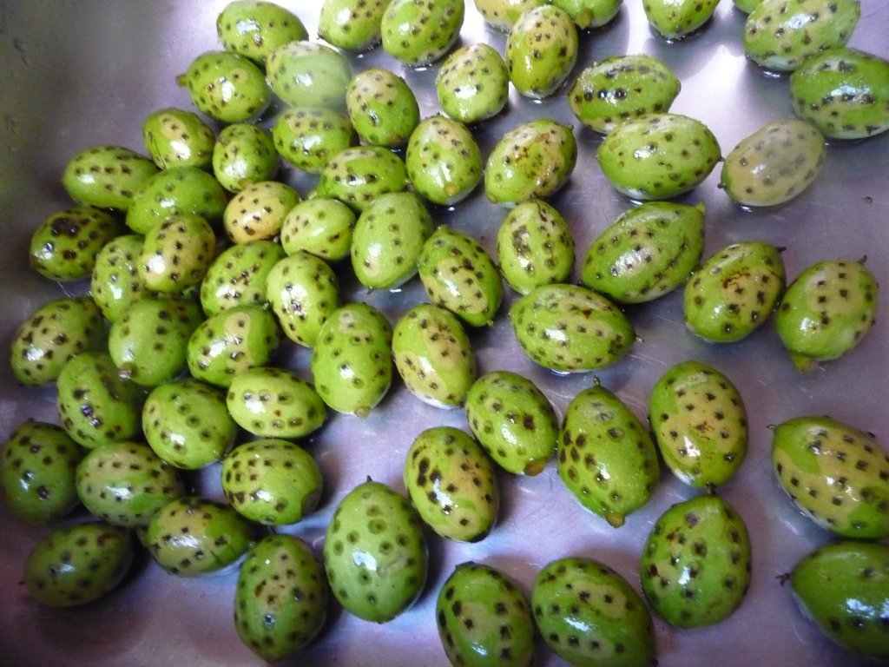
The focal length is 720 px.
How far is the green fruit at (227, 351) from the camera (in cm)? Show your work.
Endpoints: (189, 370), (275, 319)
Actual span ~ 4.1 cm
Apparent span = sqrt((275 - 189)**2 + (370 - 319)**2) = 100 px
Distance from the camera = focal length * actual span / apparent span = 720 * 4.1 / 100 = 29.5 cm
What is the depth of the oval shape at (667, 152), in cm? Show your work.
Endpoints: (597, 157), (722, 157)
Actual span ~ 5.0 cm
Apparent span = 722 - 597 = 125 px
Distance from the camera = focal length * actual span / apparent span = 720 * 5.0 / 125 = 28.8 cm
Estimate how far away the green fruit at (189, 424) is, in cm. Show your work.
Endpoints: (141, 426), (237, 426)
Actual span ~ 3.6 cm
Apparent span = 237 - 141 = 96 px
Distance from the camera = focal length * actual span / apparent span = 720 * 3.6 / 96 = 27.0 cm
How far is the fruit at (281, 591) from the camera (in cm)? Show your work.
Endpoints: (281, 534), (281, 660)
Actual span ~ 4.3 cm
Apparent span = 660 - 534 = 126 px
Distance from the camera = focal length * actual span / apparent span = 720 * 4.3 / 126 = 24.6 cm
